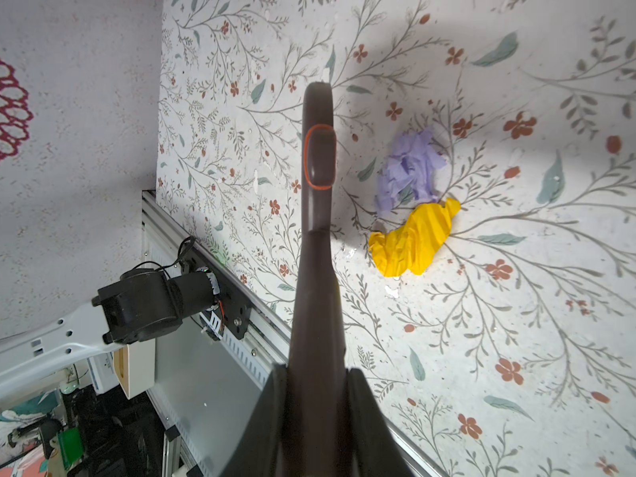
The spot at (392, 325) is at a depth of 26.4 cm.
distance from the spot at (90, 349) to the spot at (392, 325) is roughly 34.8 cm
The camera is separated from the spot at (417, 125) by 22.1 cm.
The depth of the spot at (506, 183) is 19.0 cm.
